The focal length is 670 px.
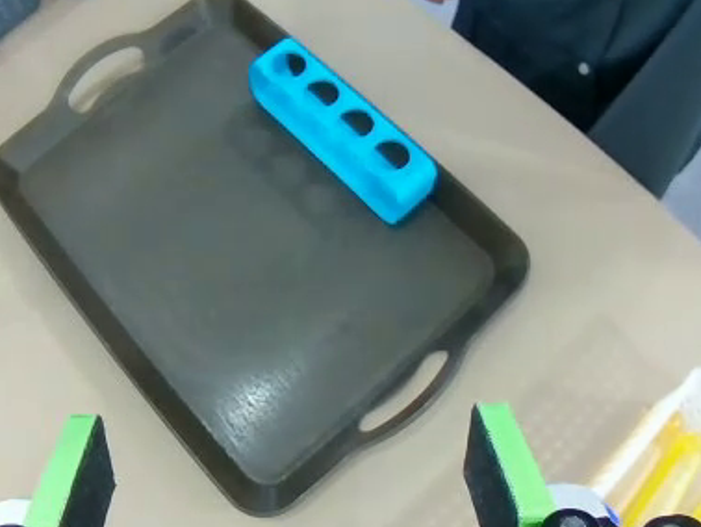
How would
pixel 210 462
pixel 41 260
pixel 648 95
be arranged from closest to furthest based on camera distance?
pixel 210 462, pixel 41 260, pixel 648 95

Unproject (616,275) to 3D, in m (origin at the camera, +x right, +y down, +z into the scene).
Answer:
(0.219, 0.011, 0.526)

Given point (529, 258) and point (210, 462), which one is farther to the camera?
point (529, 258)

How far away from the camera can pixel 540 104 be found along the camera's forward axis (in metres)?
0.58

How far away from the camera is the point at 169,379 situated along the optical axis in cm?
49.1

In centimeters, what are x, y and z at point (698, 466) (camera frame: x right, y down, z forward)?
(26.7, 15.4, 45.1)

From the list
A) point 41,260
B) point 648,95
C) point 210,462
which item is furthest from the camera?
point 648,95

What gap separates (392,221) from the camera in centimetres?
51.6

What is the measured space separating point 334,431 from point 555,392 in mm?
170

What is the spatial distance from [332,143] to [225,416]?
221mm

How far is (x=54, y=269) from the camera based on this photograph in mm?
491

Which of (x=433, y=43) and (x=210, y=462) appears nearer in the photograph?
(x=210, y=462)

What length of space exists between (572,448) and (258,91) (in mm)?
380

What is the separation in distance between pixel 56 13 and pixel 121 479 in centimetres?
46.7

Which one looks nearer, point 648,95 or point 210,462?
point 210,462

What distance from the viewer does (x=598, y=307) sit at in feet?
1.70

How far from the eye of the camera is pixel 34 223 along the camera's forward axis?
525 mm

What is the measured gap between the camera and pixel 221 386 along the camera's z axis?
0.49 metres

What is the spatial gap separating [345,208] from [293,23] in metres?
0.20

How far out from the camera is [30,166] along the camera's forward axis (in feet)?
1.81

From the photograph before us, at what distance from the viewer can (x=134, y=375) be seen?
0.47m

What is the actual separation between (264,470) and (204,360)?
94 millimetres

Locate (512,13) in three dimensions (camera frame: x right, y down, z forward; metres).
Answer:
(0.172, -0.254, 0.650)
